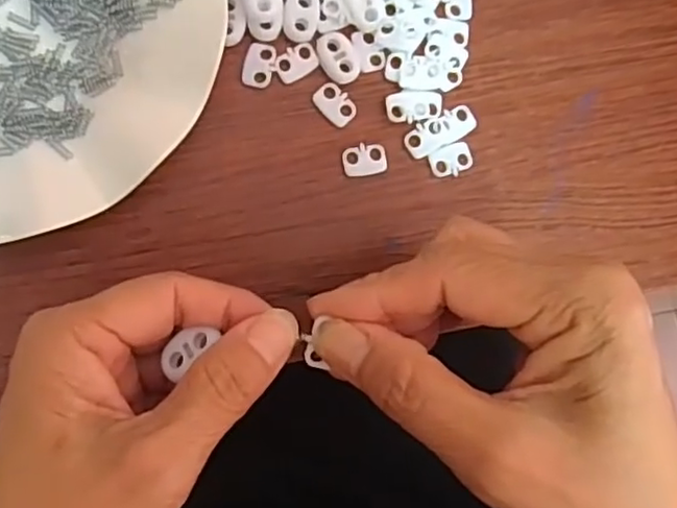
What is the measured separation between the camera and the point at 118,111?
9.84 inches

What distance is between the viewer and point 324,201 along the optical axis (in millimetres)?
283

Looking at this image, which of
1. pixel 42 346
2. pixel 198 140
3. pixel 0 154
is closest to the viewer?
pixel 42 346

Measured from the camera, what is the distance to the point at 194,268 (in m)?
0.267

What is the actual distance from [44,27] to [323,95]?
0.118 meters

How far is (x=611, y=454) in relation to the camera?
186 millimetres

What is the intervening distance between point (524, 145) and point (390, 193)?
65 millimetres

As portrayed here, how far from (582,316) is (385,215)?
0.382 ft

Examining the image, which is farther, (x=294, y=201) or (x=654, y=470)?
(x=294, y=201)

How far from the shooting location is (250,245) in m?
0.274

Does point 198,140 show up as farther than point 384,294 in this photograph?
Yes

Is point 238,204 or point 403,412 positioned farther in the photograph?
point 238,204

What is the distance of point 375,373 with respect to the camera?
0.201 meters

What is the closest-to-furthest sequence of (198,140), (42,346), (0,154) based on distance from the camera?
(42,346) < (0,154) < (198,140)

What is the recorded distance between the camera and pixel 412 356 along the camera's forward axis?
0.197 metres

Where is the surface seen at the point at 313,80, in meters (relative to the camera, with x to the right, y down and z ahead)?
(-0.011, -0.074, 0.281)

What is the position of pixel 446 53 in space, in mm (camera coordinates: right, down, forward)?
(47, -88, 293)

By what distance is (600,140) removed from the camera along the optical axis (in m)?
0.312

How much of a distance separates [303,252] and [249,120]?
0.060 metres

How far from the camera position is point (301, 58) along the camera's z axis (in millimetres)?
279

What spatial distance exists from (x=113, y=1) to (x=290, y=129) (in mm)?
89

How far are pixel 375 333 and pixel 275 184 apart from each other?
0.099 metres

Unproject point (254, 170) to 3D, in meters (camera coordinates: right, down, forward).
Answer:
(-0.036, -0.036, 0.278)
